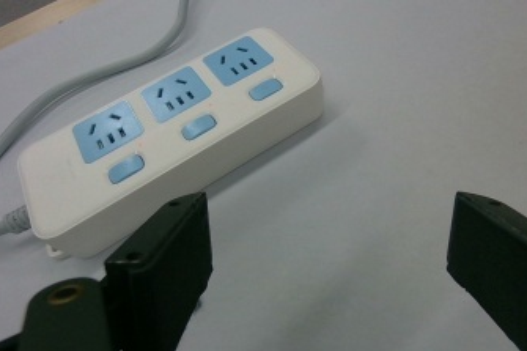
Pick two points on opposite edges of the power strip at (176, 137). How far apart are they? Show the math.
True size: about 16.6 cm
Opposite edges: (30, 216), (312, 66)
Size in the image = sqrt((312 - 30)^2 + (216 - 66)^2) = 319 px
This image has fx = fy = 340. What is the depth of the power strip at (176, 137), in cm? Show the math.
Depth = focal length * true size / size in the image = 340 * 16.6 / 319 = 17.7 cm
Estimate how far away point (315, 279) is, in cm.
16.5
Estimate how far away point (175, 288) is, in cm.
7.6
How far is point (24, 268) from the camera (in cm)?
18.4
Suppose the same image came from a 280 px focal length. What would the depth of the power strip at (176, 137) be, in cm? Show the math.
Depth = focal length * true size / size in the image = 280 * 16.6 / 319 = 14.6 cm
